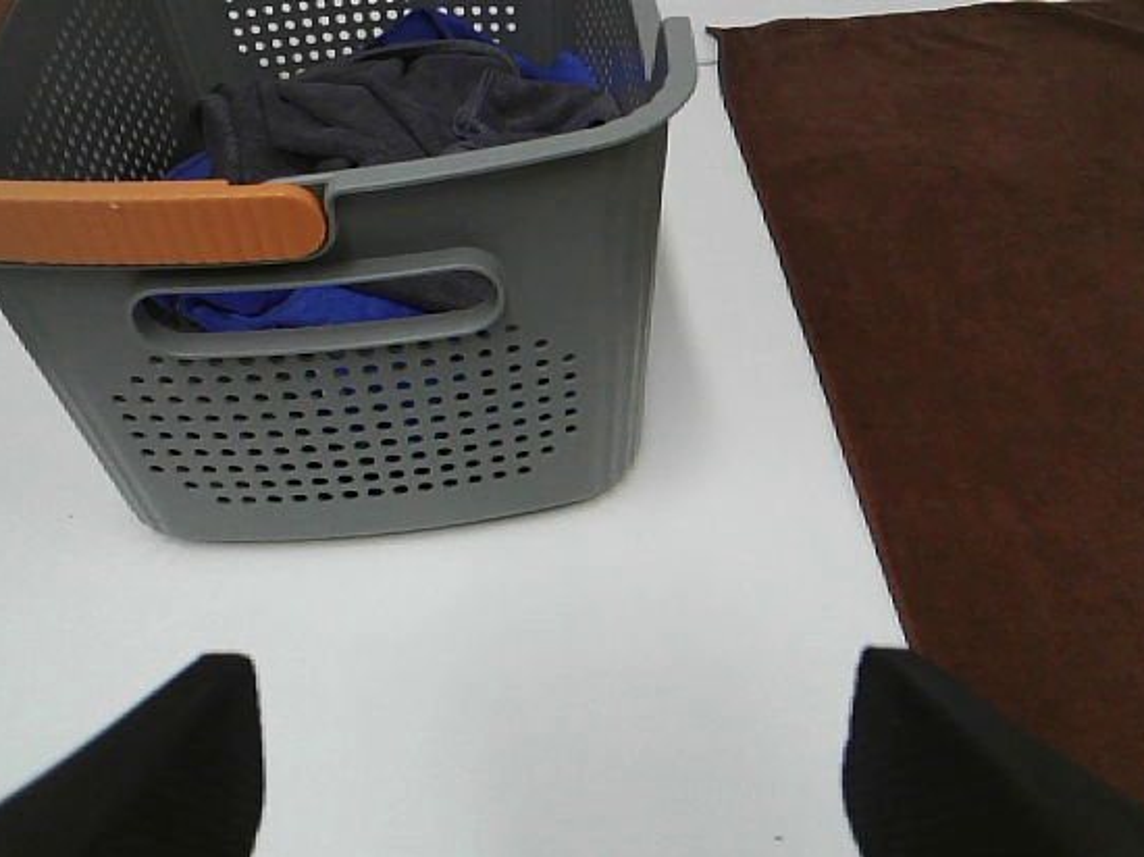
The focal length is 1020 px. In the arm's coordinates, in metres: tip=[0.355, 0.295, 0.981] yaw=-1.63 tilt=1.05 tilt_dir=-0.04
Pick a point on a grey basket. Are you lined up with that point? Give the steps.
Grey basket: at (350, 398)
Where the gripper would land if it went straight down: below the image
Offset right in the image ≈ -0.076 m
Offset up in the image ≈ 0.202 m
Image right, in the arm's axes = (cos(yaw), sin(yaw)) = (cos(-1.63), sin(-1.63)) = (-0.059, -0.998)
Image up, in the arm's axes = (-sin(yaw), cos(yaw)) = (0.998, -0.059)
Move = offset right × image right + offset up × image up = -0.076 × (-0.059, -0.998) + 0.202 × (0.998, -0.059) = (0.206, 0.064) m
New position = tip + move = (0.355, 0.295) + (0.206, 0.064) = (0.561, 0.359) m
Length of the move = √(0.206² + 0.064²) = 0.216 m
Lined up (within 0.02 m)? 0.216 ≥ 0.02, so no
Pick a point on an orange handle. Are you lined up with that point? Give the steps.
Orange handle: at (100, 209)
Where the gripper would land if it went straight down: below the image
Offset right in the image ≈ -0.132 m
Offset up in the image ≈ 0.195 m
Image right, in the arm's axes = (cos(yaw), sin(yaw)) = (cos(-1.63), sin(-1.63)) = (-0.059, -0.998)
Image up, in the arm's axes = (-sin(yaw), cos(yaw)) = (0.998, -0.059)
Move = offset right × image right + offset up × image up = -0.132 × (-0.059, -0.998) + 0.195 × (0.998, -0.059) = (0.202, 0.120) m
New position = tip + move = (0.355, 0.295) + (0.202, 0.120) = (0.557, 0.415) m
Length of the move = √(0.202² + 0.120²) = 0.235 m
Lined up (within 0.02 m)? 0.235 ≥ 0.02, so no
